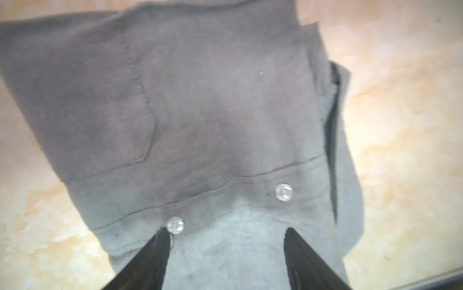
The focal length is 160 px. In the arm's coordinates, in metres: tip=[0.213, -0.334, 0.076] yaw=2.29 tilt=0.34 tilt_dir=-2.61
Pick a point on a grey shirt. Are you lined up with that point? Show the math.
Grey shirt: pixel (180, 105)
Going straight down, the gripper lands at: (221, 204)
Error right in the image: about -0.029 m
Error up in the image: about 0.075 m
Image right, in the arm's axes = (cos(yaw), sin(yaw)) = (cos(2.29), sin(2.29)) = (-0.659, 0.752)
Image up, in the arm's axes = (-sin(yaw), cos(yaw)) = (-0.752, -0.659)
Move = error right * image right + error up * image up = -0.029 * (-0.659, 0.752) + 0.075 * (-0.752, -0.659) = (-0.037, -0.071) m
Target = tip + move = (0.213, -0.334) + (-0.037, -0.071) = (0.176, -0.405) m
Distance to move = sqrt((-0.037)^2 + (-0.071)^2) = 0.080 m
Lined up (within 0.02 m)? 0.080 >= 0.02, so no
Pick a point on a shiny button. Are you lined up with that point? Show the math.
Shiny button: pixel (282, 186)
Going straight down, the gripper lands at: (221, 204)
Error right in the image: about 0.051 m
Error up in the image: about 0.013 m
Image right, in the arm's axes = (cos(yaw), sin(yaw)) = (cos(2.29), sin(2.29)) = (-0.659, 0.752)
Image up, in the arm's axes = (-sin(yaw), cos(yaw)) = (-0.752, -0.659)
Move = error right * image right + error up * image up = 0.051 * (-0.659, 0.752) + 0.013 * (-0.752, -0.659) = (-0.043, 0.030) m
Target = tip + move = (0.213, -0.334) + (-0.043, 0.030) = (0.170, -0.304) m
Distance to move = sqrt((-0.043)^2 + 0.030^2) = 0.052 m
Lined up (within 0.02 m)? 0.052 >= 0.02, so no
